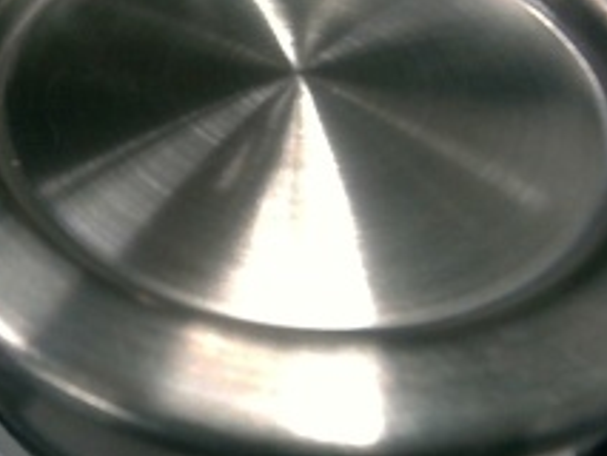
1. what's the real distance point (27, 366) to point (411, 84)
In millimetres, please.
Around 47 millimetres.
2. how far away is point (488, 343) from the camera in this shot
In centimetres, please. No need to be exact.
Estimated at 5 centimetres.
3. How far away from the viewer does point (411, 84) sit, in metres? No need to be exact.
Roughly 0.07 metres.
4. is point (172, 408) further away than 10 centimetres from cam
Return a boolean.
False
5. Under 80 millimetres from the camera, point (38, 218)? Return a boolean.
True
